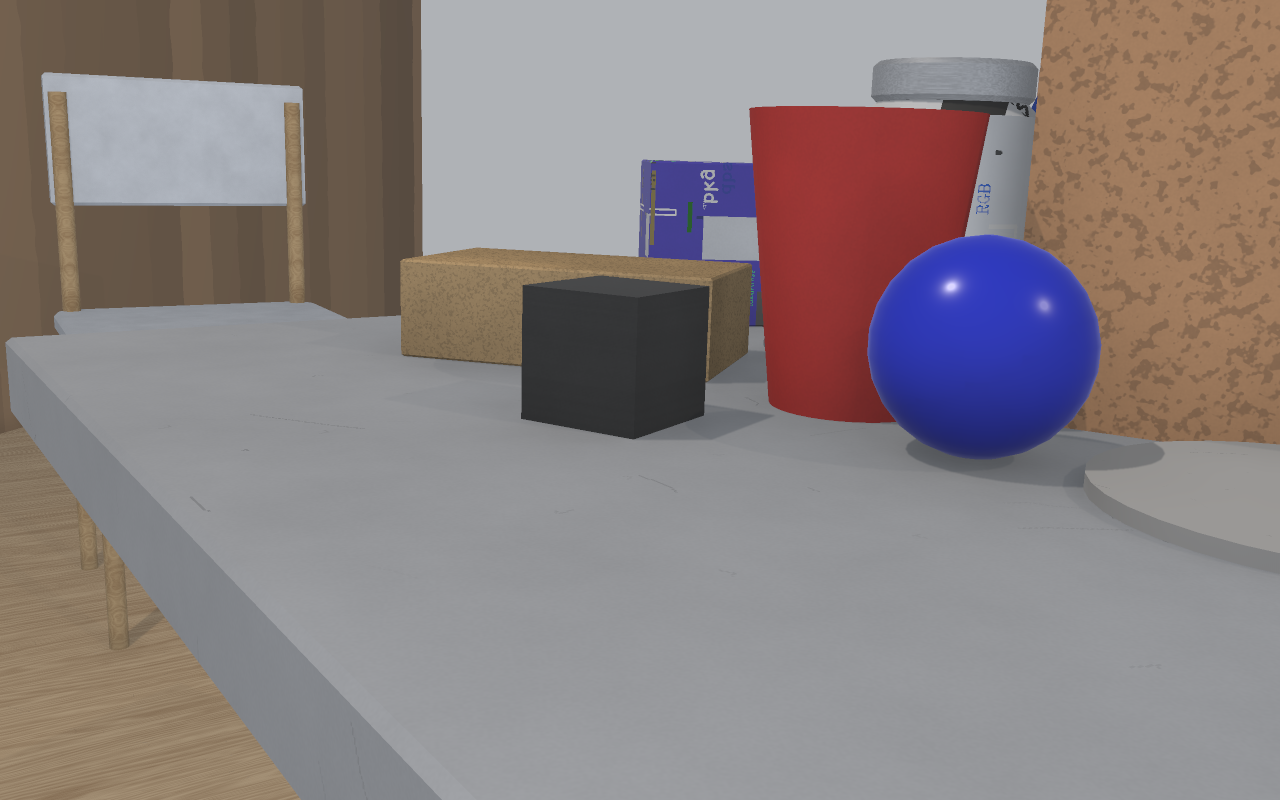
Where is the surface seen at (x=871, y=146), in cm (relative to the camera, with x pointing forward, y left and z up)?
(31.5, -6.2, 6.8)

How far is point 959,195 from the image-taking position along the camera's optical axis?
32.8 centimetres

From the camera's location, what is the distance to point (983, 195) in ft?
1.410

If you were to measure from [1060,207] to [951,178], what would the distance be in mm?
35

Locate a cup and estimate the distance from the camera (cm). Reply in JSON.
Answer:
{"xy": [848, 235], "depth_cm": 32.3}

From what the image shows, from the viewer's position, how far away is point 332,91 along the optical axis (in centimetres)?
446.7

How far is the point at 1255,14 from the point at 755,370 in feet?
0.613

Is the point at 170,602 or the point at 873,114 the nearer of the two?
the point at 170,602

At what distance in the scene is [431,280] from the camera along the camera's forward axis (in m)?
0.413

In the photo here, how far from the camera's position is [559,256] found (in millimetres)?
445

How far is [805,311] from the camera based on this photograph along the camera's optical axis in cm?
33.6

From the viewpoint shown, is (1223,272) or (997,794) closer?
(997,794)

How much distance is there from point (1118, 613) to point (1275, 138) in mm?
166

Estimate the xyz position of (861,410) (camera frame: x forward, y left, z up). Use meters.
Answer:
(0.338, -0.064, -0.003)

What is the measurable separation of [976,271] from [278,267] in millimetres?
4179

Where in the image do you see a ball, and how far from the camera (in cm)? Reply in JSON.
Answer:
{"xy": [984, 347], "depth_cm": 27.2}

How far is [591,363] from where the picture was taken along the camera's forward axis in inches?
12.38

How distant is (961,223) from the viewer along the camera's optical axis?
1.098ft

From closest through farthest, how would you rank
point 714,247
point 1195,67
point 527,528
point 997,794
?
1. point 997,794
2. point 527,528
3. point 1195,67
4. point 714,247
